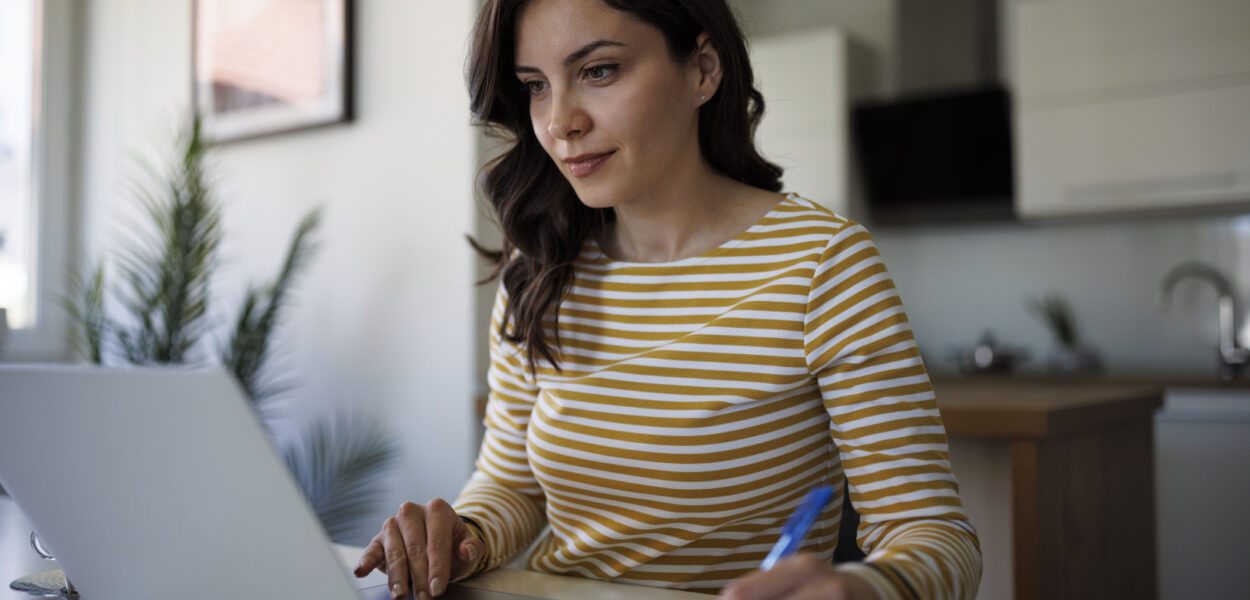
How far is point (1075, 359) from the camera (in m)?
3.67
